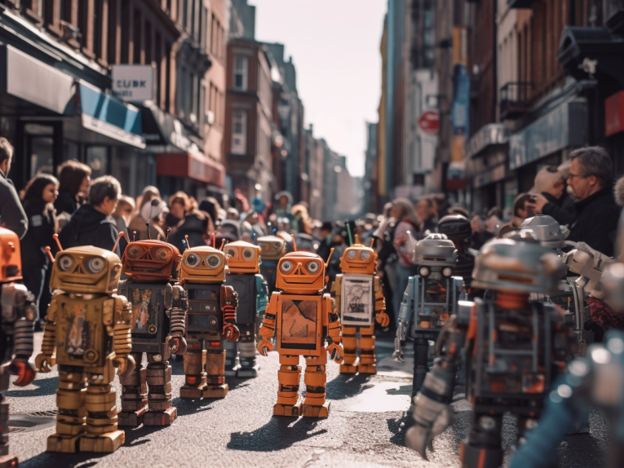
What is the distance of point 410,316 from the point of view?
7.76 meters

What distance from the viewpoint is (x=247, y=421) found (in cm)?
695

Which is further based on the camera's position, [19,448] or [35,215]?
[35,215]

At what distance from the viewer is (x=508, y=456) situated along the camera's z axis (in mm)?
5929

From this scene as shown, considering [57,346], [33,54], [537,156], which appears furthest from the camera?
[537,156]

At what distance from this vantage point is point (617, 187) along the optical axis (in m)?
6.46

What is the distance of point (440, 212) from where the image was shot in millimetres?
16233

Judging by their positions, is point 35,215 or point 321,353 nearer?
point 321,353

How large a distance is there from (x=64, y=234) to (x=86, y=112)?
8560 mm

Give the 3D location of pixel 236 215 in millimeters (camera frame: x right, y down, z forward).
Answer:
(-1448, -354, 17094)

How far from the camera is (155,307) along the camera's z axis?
271 inches

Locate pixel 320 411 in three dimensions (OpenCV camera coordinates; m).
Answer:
(0.07, 1.44, 7.18)

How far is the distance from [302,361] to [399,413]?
3016 millimetres

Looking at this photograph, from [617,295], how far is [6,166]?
7.90 m

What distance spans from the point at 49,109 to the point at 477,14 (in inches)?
971

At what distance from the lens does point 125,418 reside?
21.9ft

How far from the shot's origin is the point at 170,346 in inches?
269

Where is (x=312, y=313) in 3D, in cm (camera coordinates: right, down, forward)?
(1, 66, 732)

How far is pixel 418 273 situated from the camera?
25.7ft

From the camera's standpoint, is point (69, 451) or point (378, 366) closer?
point (69, 451)

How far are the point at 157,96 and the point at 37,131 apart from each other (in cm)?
1157

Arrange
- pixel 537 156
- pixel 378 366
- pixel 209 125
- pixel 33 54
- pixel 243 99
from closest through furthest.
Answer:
pixel 378 366
pixel 33 54
pixel 537 156
pixel 209 125
pixel 243 99

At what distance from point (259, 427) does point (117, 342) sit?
60.8 inches
